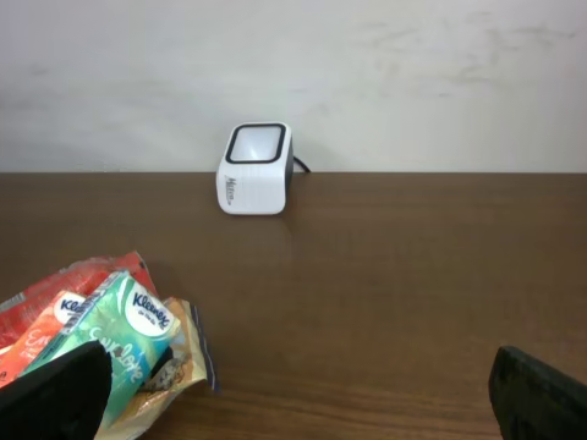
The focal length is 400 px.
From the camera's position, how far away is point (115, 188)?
0.648 metres

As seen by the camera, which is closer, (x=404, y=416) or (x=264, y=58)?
(x=404, y=416)

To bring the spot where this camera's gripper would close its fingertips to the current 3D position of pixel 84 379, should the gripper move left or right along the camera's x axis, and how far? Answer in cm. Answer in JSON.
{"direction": "left", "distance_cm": 4.6}

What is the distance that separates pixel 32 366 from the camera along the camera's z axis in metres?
0.215

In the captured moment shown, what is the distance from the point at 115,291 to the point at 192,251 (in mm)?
227

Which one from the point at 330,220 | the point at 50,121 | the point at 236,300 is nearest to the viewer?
the point at 236,300

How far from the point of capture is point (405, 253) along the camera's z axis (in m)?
0.427

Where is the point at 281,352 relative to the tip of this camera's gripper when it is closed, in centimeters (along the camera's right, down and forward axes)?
(-1.0, 7.3, 22.5)

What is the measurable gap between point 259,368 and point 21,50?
646 millimetres

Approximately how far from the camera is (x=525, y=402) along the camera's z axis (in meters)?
0.080

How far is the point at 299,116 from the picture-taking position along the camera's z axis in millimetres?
603

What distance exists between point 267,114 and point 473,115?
11.86 inches

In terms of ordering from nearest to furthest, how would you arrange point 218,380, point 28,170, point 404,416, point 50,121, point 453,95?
point 404,416
point 218,380
point 453,95
point 50,121
point 28,170

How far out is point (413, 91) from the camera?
0.554m

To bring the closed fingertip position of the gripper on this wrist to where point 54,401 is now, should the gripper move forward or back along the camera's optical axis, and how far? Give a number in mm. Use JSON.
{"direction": "back", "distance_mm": 20}

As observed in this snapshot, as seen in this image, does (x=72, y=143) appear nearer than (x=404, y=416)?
No

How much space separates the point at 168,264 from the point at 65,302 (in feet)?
0.567

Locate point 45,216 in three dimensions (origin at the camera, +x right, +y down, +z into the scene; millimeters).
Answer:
(-359, -4, 576)

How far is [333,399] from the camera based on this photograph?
0.916 ft

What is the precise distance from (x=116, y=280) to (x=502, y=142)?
54.4cm

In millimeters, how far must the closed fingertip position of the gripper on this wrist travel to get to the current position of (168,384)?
174

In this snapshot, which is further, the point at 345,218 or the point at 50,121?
the point at 50,121

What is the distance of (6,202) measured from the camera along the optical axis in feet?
2.075

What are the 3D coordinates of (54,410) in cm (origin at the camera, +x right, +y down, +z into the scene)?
(-4.5, 3.6, 7.5)

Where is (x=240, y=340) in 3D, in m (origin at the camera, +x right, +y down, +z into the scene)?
(-0.045, 0.102, 0.336)

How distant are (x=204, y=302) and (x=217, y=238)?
11.7cm

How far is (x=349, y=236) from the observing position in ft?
1.527
